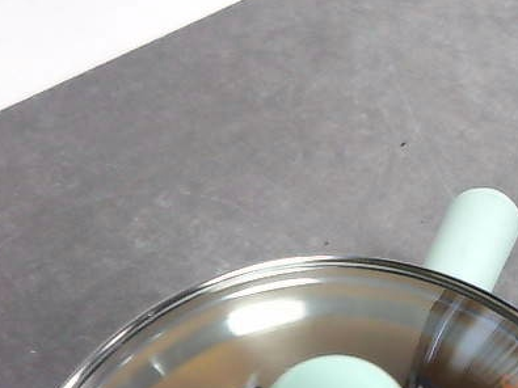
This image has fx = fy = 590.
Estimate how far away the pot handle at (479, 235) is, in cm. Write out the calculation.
Actual size ≈ 3.1 cm
Edge pixels: (443, 220), (512, 250)
Size in the image = √((512 - 443)² + (250 - 220)²) = 75 px
Depth = focal length × actual size / size in the image = 590 × 3.1 / 75 = 24.4 cm
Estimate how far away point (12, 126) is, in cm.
48.4
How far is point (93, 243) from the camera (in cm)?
39.6
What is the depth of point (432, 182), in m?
0.44
